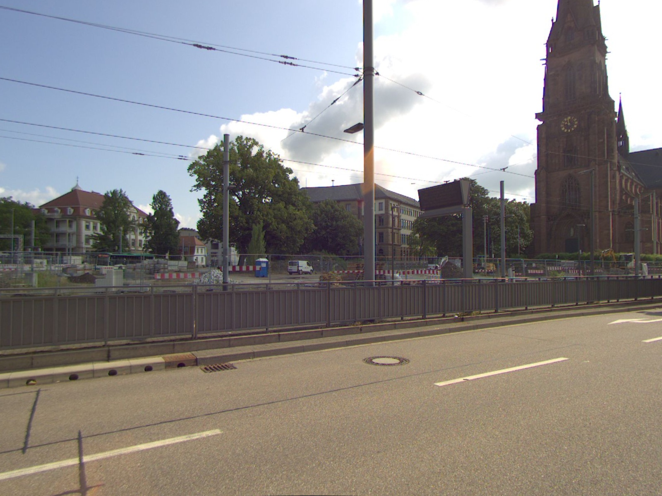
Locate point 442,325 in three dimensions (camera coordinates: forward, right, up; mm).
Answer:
(9890, 2667, -1790)

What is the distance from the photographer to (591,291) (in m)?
15.0

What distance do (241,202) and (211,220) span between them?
19.0 ft

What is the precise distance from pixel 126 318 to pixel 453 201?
1015 cm

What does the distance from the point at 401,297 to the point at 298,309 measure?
2839 mm

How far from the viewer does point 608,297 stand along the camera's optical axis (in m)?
15.5

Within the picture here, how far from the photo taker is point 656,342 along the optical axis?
26.7 ft

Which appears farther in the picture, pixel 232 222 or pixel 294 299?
pixel 232 222

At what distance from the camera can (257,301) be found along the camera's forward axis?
26.0 feet

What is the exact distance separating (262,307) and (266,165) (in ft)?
203

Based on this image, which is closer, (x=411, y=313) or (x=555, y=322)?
(x=411, y=313)

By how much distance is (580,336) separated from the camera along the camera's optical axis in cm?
889

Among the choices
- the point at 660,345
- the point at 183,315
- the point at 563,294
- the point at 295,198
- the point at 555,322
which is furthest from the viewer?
the point at 295,198

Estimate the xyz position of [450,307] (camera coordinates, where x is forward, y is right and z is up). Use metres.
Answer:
(10.90, 3.14, -1.50)

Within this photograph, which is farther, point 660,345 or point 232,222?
point 232,222

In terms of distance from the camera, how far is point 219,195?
6322 centimetres

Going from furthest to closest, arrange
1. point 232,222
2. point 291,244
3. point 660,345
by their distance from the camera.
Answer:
point 291,244 > point 232,222 > point 660,345

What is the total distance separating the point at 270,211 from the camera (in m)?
61.8

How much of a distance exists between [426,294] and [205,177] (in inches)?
2156

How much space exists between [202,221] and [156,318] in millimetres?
60789

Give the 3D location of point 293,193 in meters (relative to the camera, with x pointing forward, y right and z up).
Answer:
(72.74, -6.84, 9.38)

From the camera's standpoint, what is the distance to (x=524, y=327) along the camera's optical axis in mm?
10114

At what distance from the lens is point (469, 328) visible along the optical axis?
10201 mm
